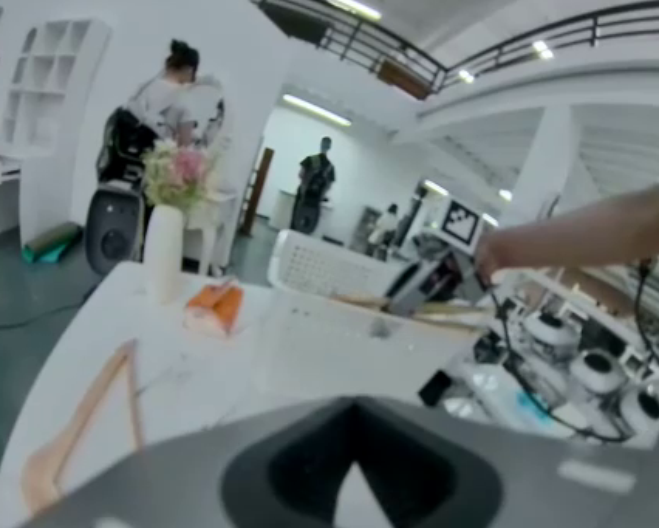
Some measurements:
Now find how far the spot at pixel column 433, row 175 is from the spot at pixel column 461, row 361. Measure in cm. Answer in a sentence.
Measured point to point, the spot at pixel column 461, row 361 and the spot at pixel column 433, row 175 are 418.6 centimeters apart.

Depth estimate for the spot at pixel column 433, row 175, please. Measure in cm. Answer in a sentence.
The estimated depth of the spot at pixel column 433, row 175 from the camera is 455.5 centimeters.

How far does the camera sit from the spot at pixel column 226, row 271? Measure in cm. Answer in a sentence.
The distance between the lens and the spot at pixel column 226, row 271 is 219.7 centimeters.

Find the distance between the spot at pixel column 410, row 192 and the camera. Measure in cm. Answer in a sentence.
From where the picture was taken, the spot at pixel column 410, row 192 is about 460.3 centimeters away.

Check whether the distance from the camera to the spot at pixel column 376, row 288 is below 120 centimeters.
yes

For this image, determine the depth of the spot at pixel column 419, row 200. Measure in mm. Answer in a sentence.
The spot at pixel column 419, row 200 has a depth from the camera of 4611 millimeters.

